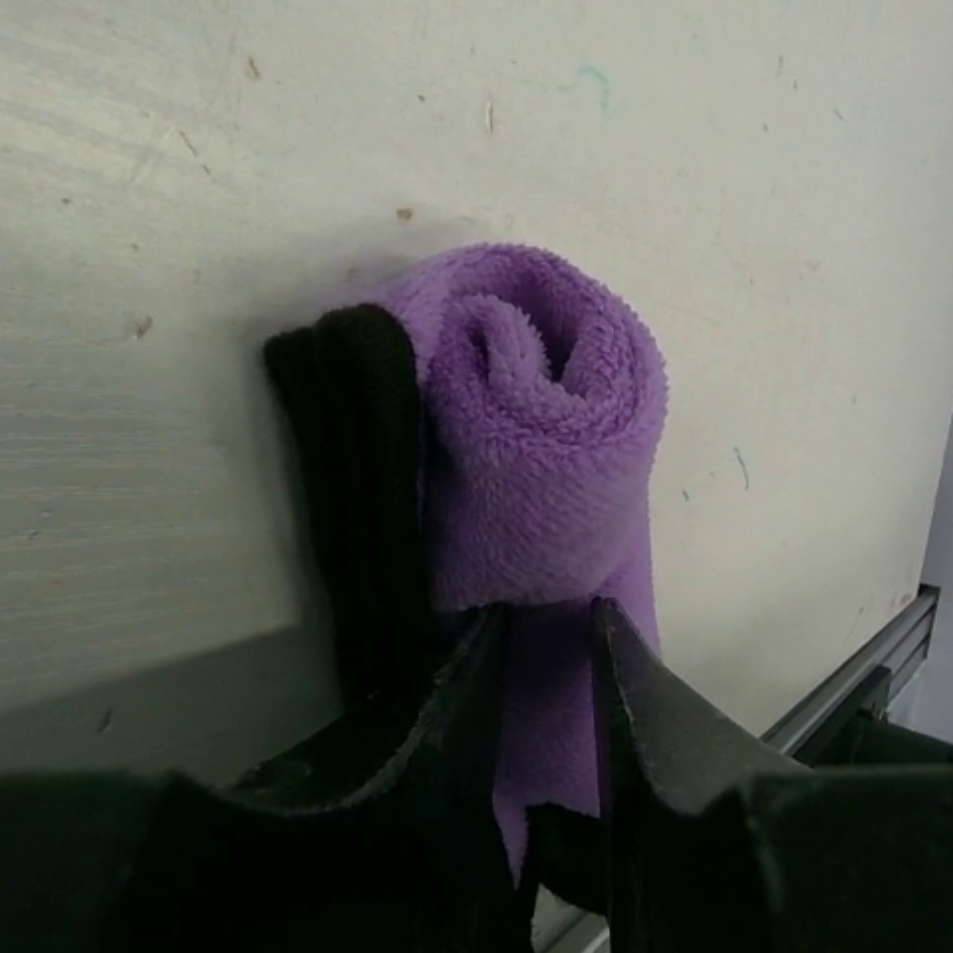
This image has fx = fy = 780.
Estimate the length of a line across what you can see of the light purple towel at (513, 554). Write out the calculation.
Real size ≈ 3.9 cm
Endpoints: (433, 571), (647, 526)
Size in the image = √((647 − 433)² + (571 − 526)²) = 219 px
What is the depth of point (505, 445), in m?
0.118
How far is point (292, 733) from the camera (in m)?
0.137
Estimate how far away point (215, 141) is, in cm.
10.6
